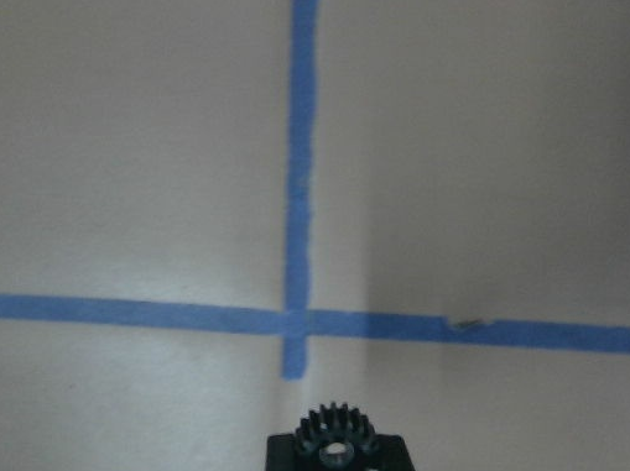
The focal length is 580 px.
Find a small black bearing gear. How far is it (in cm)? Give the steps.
Pixel: (334, 438)
Opposite edges: (295, 453), (378, 447)
Span in pixels = √((378 − 295)² + (453 − 447)²) = 83 px
True span ≈ 2.1 cm
Depth = focal length × true span / span in pixels = 580 × 2.1 / 83 = 14.7 cm
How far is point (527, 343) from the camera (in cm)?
20.9
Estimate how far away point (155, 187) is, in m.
0.215
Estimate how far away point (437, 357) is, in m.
0.213
